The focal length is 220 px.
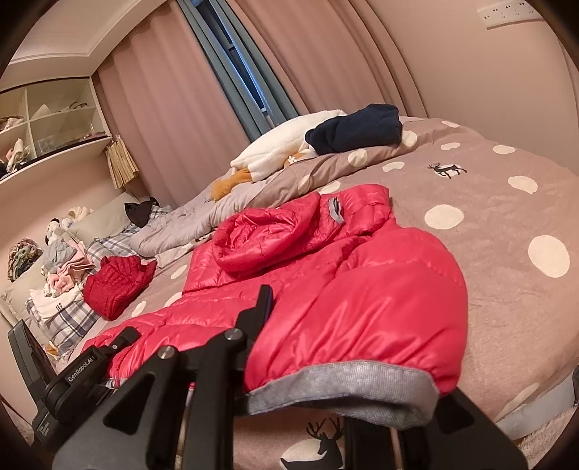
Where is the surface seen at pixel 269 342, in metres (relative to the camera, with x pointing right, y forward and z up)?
(-0.007, 0.067, -0.036)

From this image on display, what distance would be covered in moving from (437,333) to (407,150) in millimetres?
683

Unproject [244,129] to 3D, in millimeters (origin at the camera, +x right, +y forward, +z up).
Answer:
(-321, 1392, 741)

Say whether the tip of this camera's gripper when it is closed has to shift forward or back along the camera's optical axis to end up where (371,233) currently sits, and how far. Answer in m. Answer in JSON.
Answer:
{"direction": "forward", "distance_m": 0.157}

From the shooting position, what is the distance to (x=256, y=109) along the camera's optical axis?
1.30 metres

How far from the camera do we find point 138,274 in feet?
2.16

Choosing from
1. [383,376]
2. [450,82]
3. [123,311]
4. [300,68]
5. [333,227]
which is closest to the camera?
[383,376]

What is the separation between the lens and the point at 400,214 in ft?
1.15

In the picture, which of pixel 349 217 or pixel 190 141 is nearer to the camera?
pixel 349 217

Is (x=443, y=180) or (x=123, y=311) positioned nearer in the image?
(x=443, y=180)

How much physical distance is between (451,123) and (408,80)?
878mm

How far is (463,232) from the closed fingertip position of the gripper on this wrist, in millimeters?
259

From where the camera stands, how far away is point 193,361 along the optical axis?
0.07 meters

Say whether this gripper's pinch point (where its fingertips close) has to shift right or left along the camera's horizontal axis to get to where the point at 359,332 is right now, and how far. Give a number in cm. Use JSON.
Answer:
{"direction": "right", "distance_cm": 1.9}

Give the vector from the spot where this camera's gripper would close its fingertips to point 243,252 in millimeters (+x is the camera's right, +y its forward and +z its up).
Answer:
(-69, 185, 13)

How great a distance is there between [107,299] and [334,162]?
2.946 ft

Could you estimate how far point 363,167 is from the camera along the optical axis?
63.3 cm

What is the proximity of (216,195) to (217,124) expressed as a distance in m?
0.71

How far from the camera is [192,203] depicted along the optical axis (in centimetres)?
132.9

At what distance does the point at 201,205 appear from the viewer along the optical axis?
122.4cm

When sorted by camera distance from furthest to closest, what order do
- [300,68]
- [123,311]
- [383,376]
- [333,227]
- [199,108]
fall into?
[199,108] → [300,68] → [123,311] → [333,227] → [383,376]

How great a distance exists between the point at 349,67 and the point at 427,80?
0.52 metres

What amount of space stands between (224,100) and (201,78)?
0.895 feet

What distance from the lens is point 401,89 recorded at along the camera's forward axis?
1.11 m

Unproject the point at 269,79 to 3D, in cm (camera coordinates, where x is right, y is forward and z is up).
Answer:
(-14.0, 117.5, 101.4)

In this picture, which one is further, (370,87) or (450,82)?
(370,87)

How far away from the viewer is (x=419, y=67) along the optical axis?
908 mm
